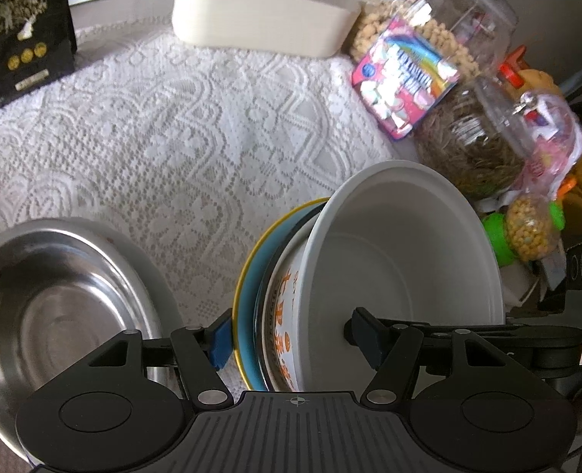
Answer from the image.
the white bowl located at <403, 256> depth value = 177mm
the steel bowl located at <62, 298>–point <504, 362> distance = 269mm
depth excess of the steel bowl located at <62, 298> over the blue plate located at <246, 294> = 50mm
point <193, 76> camera depth = 287mm
nearer the camera, point <318, 28> or point <362, 468> = point <362, 468>
estimated depth of the candy bag located at <404, 85> = 322mm
point <504, 362> depth from viewpoint = 59mm
